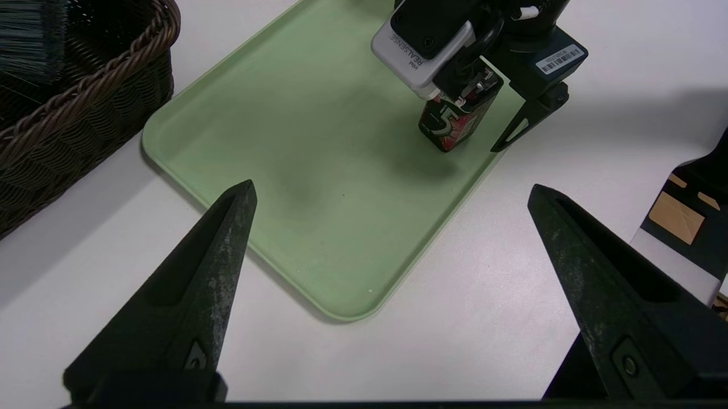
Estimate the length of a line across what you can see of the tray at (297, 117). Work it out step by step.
Actual size ≈ 27.0 cm
Edge pixels: (233, 53), (445, 223)
Apparent size = √((445 - 233)² + (223 - 53)²) = 272 px
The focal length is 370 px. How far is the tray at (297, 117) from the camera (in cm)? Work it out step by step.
Depth = focal length · actual size / apparent size = 370 · 27.0 / 272 = 36.7 cm
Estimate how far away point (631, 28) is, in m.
0.426
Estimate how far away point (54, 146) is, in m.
0.261
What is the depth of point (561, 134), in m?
0.369
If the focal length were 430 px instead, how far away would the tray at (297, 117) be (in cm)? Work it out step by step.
Depth = focal length · actual size / apparent size = 430 · 27.0 / 272 = 42.7 cm
